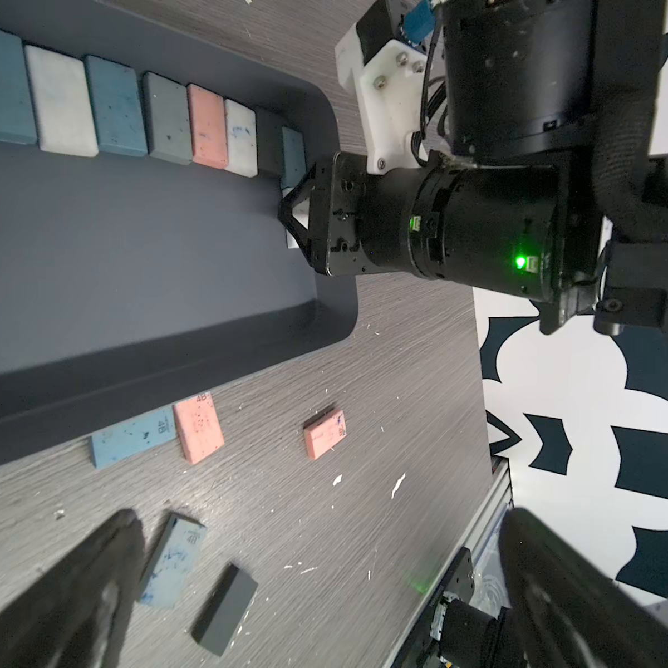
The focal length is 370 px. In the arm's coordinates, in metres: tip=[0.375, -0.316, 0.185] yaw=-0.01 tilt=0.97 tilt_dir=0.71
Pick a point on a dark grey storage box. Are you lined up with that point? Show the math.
Dark grey storage box: at (60, 417)
Spot straight below the gripper: (101, 445)
Gap right in the image ≈ -0.022 m
Gap up in the image ≈ 0.016 m
Image right, in the arm's axes = (cos(yaw), sin(yaw)) = (cos(-0.01), sin(-0.01)) = (1.000, -0.010)
Image up, in the arm's axes = (-sin(yaw), cos(yaw)) = (0.010, 1.000)
Move = gap right × image right + gap up × image up = -0.022 × (1.000, -0.010) + 0.016 × (0.010, 1.000) = (-0.022, 0.016) m
Target = tip + move = (0.375, -0.316) + (-0.022, 0.016) = (0.353, -0.300) m
Distance to move = √((-0.022)² + 0.016²) = 0.027 m
Lined up (within 0.02 m)? 0.027 ≥ 0.02, so no
